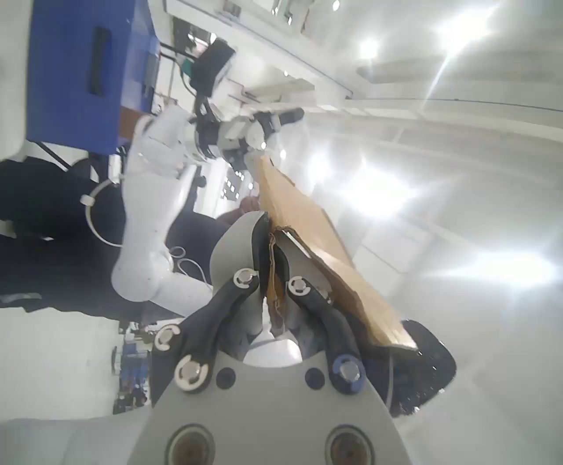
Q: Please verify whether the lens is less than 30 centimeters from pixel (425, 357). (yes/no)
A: no
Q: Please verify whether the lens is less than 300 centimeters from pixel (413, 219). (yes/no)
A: no
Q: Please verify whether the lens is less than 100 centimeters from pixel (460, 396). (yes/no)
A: no
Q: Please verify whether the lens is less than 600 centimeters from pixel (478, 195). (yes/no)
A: yes
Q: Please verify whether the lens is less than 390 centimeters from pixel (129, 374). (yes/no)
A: no
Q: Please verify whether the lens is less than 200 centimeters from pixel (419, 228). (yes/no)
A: no
